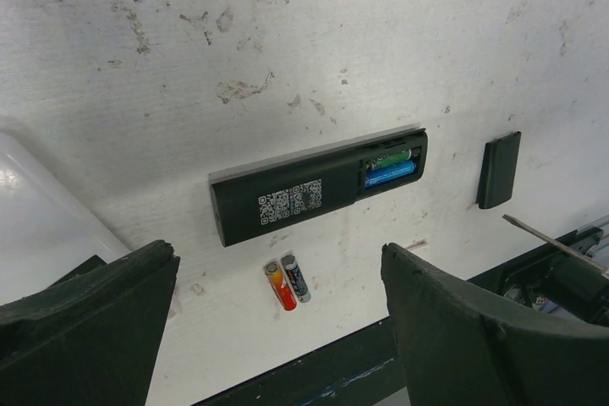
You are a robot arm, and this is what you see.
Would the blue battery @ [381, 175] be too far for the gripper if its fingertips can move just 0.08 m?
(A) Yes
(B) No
A
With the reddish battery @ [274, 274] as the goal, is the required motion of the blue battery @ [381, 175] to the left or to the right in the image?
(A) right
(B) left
B
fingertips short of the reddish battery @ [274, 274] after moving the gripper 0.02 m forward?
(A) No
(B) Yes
B
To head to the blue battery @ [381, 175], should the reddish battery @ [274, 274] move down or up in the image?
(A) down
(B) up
B
